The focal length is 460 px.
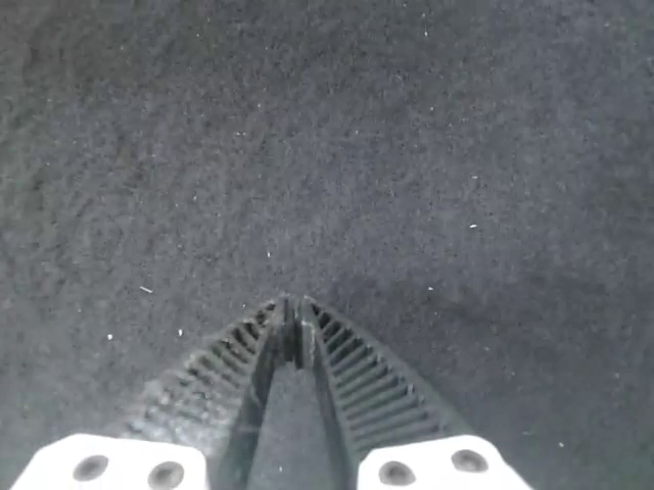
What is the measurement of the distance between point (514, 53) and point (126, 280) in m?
0.14

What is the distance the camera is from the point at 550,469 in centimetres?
13.3

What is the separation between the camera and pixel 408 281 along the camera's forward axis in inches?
5.66

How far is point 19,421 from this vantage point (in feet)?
0.49

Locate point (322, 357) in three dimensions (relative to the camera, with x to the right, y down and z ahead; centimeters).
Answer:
(0.0, 2.7, 10.6)

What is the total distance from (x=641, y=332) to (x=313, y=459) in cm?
10.4

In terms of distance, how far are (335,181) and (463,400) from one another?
0.08 m

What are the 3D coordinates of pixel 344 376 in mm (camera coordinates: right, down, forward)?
(5, 29, 99)

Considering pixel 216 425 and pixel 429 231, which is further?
pixel 429 231

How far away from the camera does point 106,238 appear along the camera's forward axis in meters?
0.15

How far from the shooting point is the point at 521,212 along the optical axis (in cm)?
14.2

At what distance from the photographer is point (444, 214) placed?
0.14 metres

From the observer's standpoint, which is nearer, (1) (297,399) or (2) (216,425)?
(2) (216,425)

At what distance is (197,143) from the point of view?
0.15 metres

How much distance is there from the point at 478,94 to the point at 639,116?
0.05m

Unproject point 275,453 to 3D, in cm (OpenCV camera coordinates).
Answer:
(-1.3, 6.2, 13.4)

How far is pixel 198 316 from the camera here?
147 millimetres

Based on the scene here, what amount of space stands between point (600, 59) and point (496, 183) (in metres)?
0.05

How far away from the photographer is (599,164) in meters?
0.14

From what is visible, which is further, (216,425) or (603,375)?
(603,375)

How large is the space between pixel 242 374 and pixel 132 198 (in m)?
0.08
